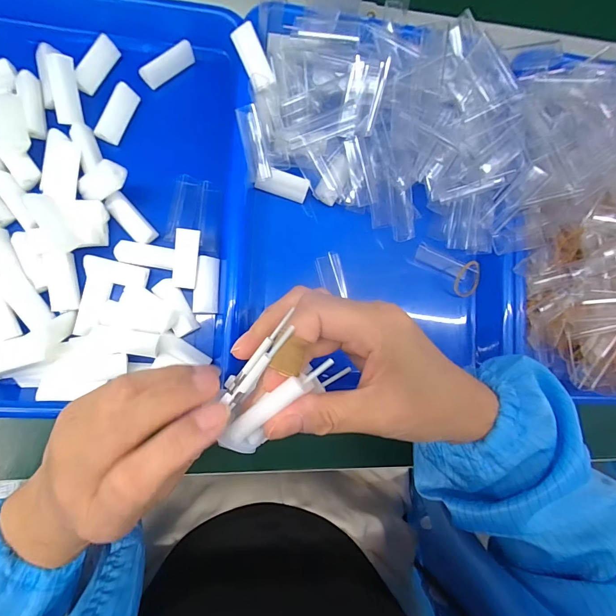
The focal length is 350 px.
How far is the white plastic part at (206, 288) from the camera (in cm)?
28.3
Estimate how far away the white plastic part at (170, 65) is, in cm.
29.4
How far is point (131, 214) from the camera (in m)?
0.28
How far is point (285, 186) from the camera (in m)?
0.30
